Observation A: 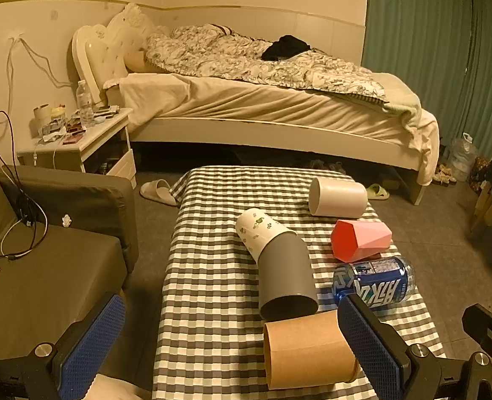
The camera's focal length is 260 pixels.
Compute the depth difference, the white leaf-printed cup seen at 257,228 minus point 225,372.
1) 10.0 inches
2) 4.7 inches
2

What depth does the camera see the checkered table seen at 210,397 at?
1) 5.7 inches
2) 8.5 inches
2

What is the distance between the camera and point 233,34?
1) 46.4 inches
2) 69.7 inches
2

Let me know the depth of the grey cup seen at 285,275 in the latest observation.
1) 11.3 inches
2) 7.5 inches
1

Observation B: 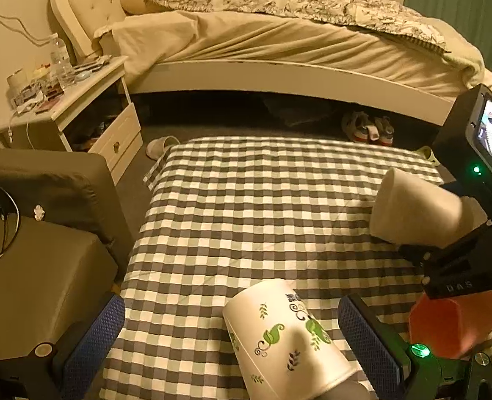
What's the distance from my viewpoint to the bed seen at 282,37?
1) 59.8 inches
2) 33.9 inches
2

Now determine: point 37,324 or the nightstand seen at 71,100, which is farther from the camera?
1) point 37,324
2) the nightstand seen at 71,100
2

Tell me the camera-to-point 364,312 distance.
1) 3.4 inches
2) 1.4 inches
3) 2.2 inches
1

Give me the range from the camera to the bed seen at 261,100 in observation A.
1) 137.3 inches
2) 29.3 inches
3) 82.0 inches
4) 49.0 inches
4

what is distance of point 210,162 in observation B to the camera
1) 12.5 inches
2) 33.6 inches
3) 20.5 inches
1

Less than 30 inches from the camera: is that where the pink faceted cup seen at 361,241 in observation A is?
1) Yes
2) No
1

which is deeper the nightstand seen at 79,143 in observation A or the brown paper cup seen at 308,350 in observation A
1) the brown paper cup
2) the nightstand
2

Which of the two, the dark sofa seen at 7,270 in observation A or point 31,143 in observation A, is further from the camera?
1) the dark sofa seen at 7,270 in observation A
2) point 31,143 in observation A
2

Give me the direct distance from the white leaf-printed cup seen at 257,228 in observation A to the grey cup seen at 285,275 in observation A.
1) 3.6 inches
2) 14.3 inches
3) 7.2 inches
1

